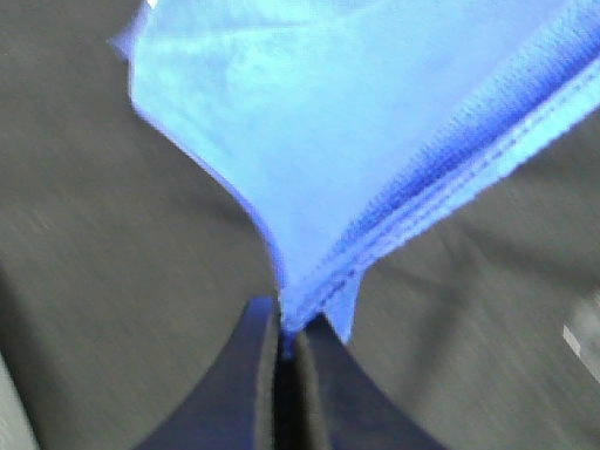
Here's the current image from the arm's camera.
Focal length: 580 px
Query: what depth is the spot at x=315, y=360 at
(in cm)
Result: 9.2 cm
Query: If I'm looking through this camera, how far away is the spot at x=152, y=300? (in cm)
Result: 44.9 cm
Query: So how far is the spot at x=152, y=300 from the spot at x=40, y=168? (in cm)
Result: 14.4 cm
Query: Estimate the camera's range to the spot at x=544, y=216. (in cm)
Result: 46.0 cm
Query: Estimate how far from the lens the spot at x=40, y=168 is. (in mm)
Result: 464 mm
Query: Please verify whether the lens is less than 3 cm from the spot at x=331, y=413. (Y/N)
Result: N
